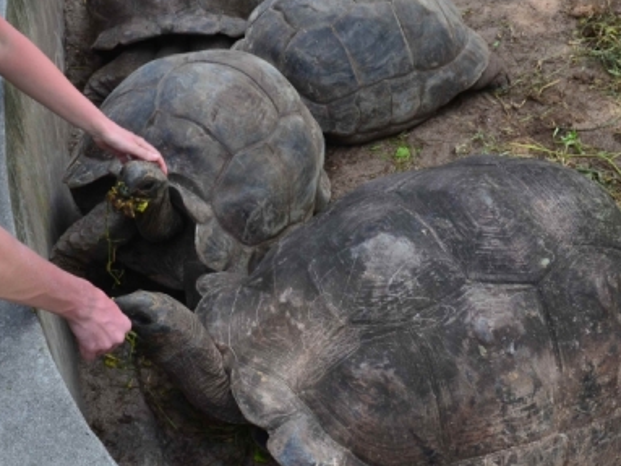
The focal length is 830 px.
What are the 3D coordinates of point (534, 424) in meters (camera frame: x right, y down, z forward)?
(0.64, 0.55, 2.43)

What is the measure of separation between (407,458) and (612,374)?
68 centimetres

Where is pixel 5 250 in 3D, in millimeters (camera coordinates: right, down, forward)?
(-600, 35, 1618)

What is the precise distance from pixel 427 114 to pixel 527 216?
5.74ft

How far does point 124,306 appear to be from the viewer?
225cm

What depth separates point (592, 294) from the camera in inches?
97.4

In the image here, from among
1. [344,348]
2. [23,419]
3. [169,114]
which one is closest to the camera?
[23,419]

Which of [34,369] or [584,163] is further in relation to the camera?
[584,163]

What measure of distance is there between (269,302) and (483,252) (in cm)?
65

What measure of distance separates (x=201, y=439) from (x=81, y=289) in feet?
3.57

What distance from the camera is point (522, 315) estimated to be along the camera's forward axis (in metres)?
2.38

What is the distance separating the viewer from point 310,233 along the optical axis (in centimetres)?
262

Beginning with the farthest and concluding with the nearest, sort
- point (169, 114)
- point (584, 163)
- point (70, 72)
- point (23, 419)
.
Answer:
point (70, 72), point (584, 163), point (169, 114), point (23, 419)

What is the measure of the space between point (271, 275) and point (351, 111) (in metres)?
1.53

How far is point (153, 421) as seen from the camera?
276cm

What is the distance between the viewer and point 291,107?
3460 millimetres

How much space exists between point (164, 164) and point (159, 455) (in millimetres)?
964

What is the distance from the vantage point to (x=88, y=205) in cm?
335

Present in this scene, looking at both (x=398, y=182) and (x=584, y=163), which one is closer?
(x=398, y=182)

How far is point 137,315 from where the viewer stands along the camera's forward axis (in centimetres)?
226

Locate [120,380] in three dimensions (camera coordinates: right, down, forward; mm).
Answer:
(-653, 506, 2850)

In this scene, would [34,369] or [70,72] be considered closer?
[34,369]

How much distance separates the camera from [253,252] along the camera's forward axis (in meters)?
3.22
